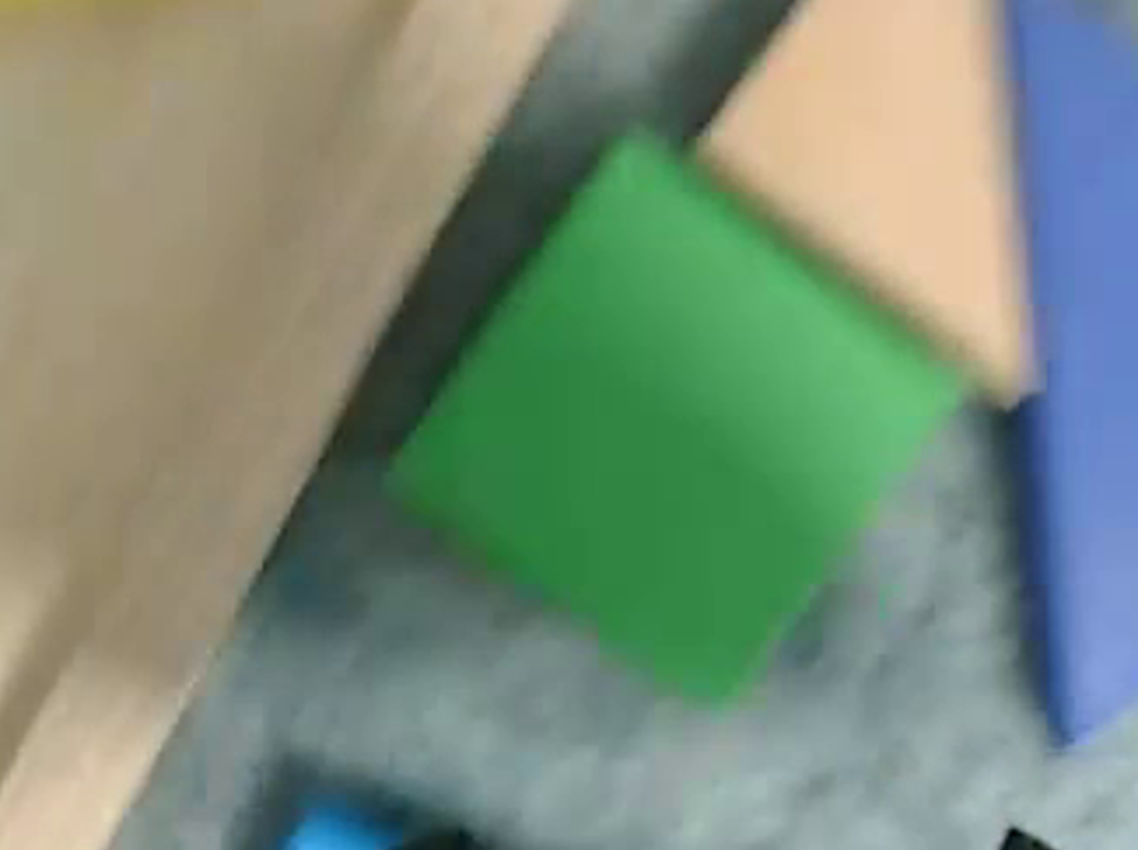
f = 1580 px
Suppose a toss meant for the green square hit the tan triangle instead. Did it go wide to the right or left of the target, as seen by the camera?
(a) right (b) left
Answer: (a) right
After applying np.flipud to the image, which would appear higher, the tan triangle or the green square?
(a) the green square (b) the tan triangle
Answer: (a) the green square
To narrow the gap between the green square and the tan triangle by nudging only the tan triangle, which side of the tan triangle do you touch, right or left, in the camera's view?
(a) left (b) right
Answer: (b) right
